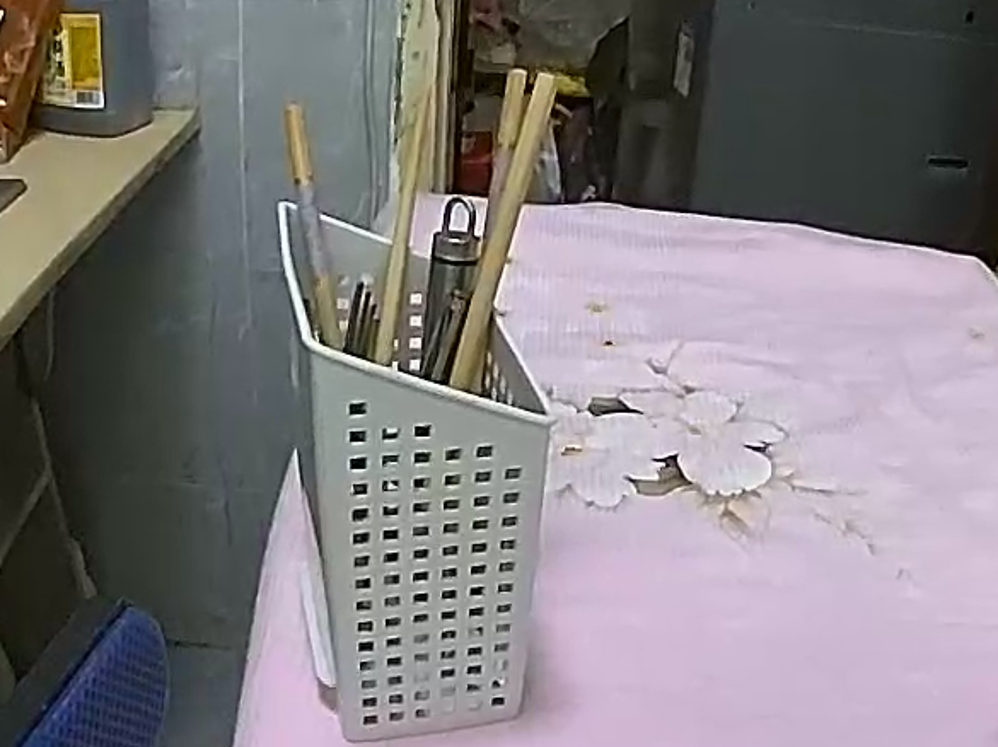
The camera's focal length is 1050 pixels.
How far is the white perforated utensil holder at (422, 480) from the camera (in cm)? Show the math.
Actual size ≈ 7.4 cm
Edges: (305, 473), (548, 450)
Size in pixels = √((548 − 305)² + (473 − 450)²) = 244 px
Depth = focal length × actual size / size in pixels = 1050 × 7.4 / 244 = 31.8 cm
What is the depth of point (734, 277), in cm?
73.3
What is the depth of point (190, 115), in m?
0.986
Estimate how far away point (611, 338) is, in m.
0.644
